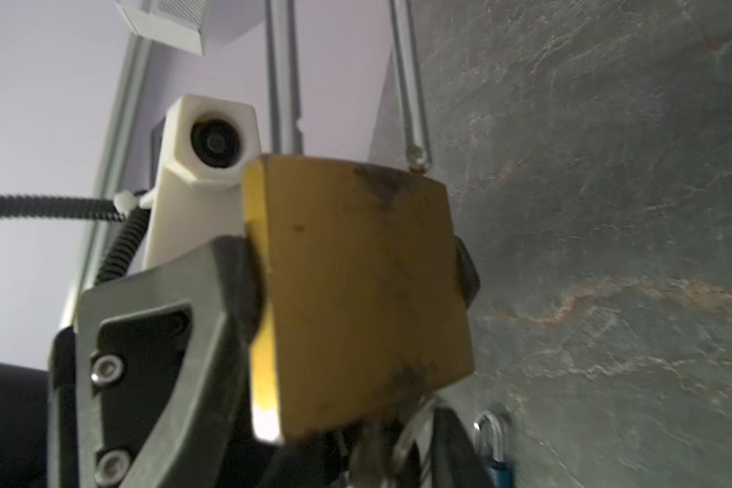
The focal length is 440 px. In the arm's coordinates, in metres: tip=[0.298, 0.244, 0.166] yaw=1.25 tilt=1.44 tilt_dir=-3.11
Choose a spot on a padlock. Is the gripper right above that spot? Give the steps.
Padlock: pixel (353, 293)
Going straight down, the gripper lands at: (370, 433)
Error right in the picture ≈ 0.023 m (measured in the arm's xy plane; from this camera angle, the point appears left of the landing spot)
Error up in the picture ≈ 0.017 m
Picture right, in the arm's axes = (cos(yaw), sin(yaw)) = (cos(1.25), sin(1.25)) = (0.315, 0.949)
Picture up, in the arm's axes = (-sin(yaw), cos(yaw)) = (-0.949, 0.315)
Move = error right · picture right + error up · picture up = 0.023 · (0.315, 0.949) + 0.017 · (-0.949, 0.315) = (-0.009, 0.027) m
Goal = tip + move = (0.298, 0.244) + (-0.009, 0.027) = (0.289, 0.271) m
Length of the move = √((-0.009)² + 0.027²) = 0.028 m
Lined up (within 0.02 m)? 0.028 ≥ 0.02, so no
